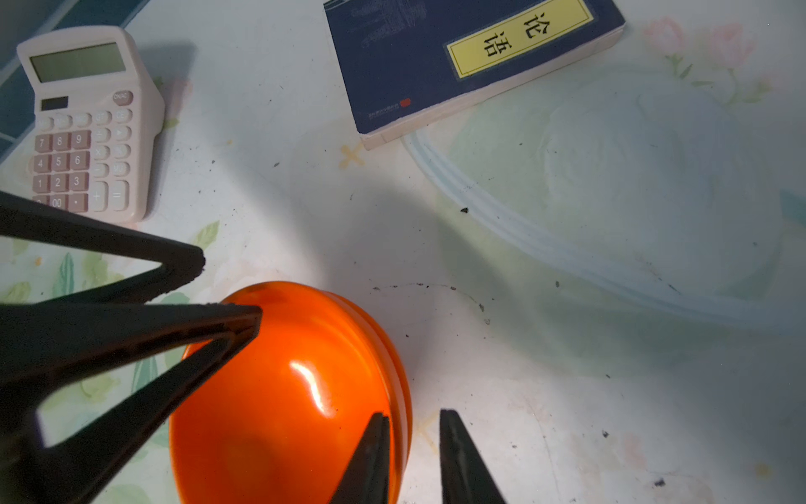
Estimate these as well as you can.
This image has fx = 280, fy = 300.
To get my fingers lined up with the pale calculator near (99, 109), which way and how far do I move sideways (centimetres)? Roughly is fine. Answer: Around 26 centimetres to the left.
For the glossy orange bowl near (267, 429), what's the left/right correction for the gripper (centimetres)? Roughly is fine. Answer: Maybe 7 centimetres to the left.
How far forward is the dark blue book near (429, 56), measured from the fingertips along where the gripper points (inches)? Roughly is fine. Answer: I'd say 7 inches.
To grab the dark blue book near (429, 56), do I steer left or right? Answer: Going by the photo, right.
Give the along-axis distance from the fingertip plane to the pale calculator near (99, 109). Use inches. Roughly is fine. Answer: About 8 inches.
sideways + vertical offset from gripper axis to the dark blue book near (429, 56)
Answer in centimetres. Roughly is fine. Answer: Go 1 centimetre to the right and 12 centimetres up.
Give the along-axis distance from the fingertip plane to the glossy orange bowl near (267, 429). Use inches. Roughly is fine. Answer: Around 1 inch to go.
